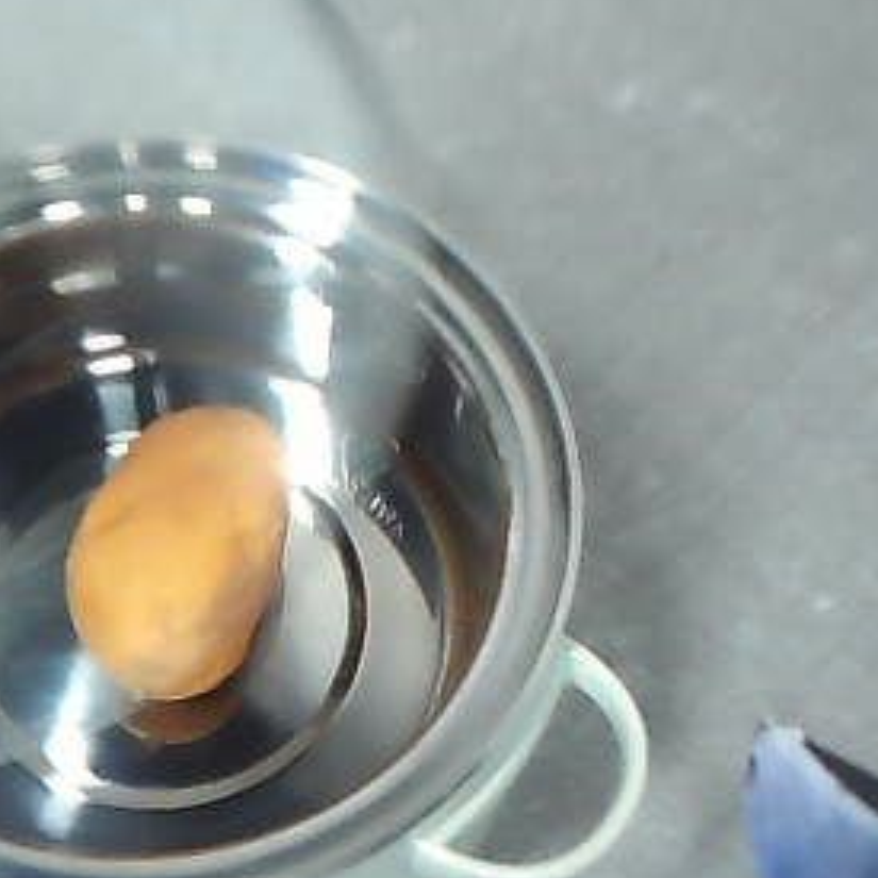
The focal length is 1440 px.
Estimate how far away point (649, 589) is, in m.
0.53
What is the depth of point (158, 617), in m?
0.42
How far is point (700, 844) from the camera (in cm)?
48.2
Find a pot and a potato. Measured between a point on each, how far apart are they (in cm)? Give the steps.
Pot: pixel (202, 253), depth ≈ 44.8 cm
Potato: pixel (174, 550), depth ≈ 41.9 cm
Offset across the image ≈ 9.2 cm
Depth offset = 44.8 − 41.9 = 2.9 cm
Distance = √(offset across the image² + depth offset²) = √(9.2² + 2.9²) = 9.6 cm
